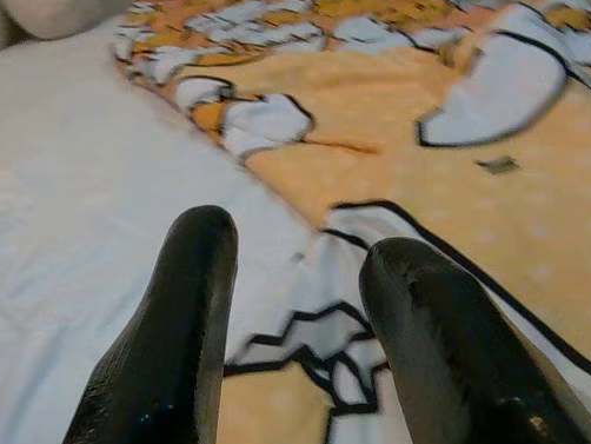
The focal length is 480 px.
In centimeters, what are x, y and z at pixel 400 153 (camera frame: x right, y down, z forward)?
(7.9, -5.2, 36.4)

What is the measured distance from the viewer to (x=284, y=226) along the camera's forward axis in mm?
381

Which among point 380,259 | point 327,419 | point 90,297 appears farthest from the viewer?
point 90,297

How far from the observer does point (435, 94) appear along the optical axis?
45.9 centimetres

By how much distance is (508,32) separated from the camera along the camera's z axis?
397 millimetres

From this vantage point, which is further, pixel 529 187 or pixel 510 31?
pixel 510 31

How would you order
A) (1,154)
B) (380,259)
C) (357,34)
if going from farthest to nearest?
1. (357,34)
2. (1,154)
3. (380,259)

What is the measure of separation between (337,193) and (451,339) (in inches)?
11.88

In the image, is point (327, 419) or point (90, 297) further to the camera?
point (90, 297)

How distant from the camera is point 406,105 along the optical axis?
45.9 cm

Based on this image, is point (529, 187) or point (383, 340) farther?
point (529, 187)

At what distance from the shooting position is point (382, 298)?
0.097 m

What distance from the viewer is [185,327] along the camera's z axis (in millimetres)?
63

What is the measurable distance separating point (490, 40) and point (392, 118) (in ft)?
0.329

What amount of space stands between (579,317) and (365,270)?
0.188 m

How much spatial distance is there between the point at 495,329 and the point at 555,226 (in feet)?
0.800

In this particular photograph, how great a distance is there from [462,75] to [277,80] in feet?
0.699

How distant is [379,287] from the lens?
0.320ft

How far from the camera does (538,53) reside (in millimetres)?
371

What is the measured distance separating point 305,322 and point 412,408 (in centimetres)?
20.1

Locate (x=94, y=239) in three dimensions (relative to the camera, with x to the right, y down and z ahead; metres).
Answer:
(-0.179, 0.016, 0.411)

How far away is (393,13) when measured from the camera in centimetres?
76.4

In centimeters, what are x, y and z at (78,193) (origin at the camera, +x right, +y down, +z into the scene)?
(-22.6, -2.9, 47.8)
